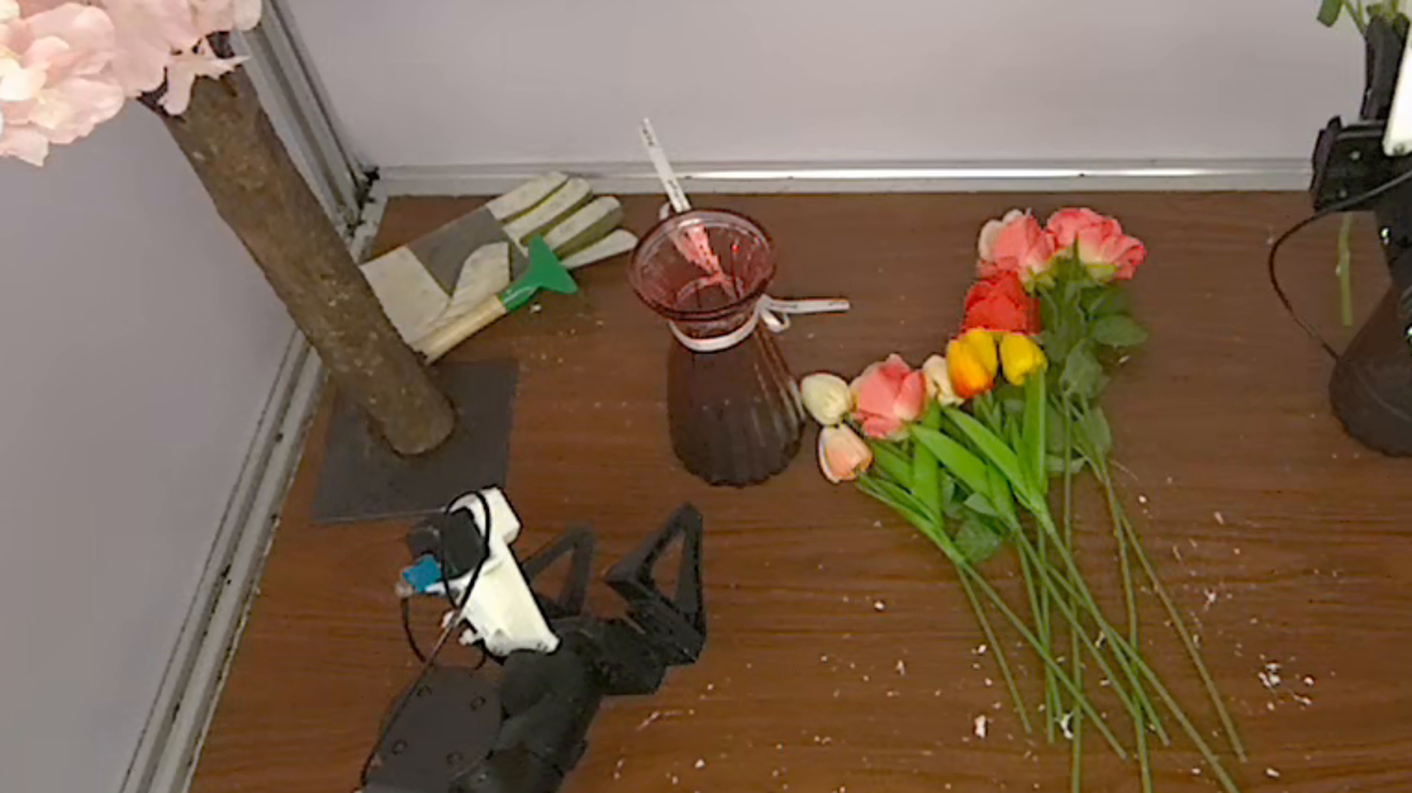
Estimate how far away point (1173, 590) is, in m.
0.967
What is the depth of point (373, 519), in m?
1.022
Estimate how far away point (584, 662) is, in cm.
72.7
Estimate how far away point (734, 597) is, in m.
0.968
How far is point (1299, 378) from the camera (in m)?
1.077
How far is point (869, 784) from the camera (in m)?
0.883
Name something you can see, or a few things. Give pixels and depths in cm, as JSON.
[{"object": "orange yellow tulip", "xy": [983, 362], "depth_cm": 105.1}, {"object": "dark pink vase with ribbon", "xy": [736, 412], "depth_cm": 96.5}, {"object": "small green garden tool", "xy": [543, 271], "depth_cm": 112.8}, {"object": "beige gardening gloves", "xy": [419, 284], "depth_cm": 116.8}, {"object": "dark tree base plate", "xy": [360, 480], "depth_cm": 104.4}, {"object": "pink tulip", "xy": [890, 393], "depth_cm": 103.0}]
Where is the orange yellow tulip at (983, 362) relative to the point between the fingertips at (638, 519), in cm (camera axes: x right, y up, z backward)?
22.1, 8.3, -24.2
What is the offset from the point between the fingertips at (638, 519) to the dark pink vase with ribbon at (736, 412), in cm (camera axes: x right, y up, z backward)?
3.9, 5.1, -15.5
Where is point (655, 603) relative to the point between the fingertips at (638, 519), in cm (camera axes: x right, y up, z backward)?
2.7, -2.9, 9.1
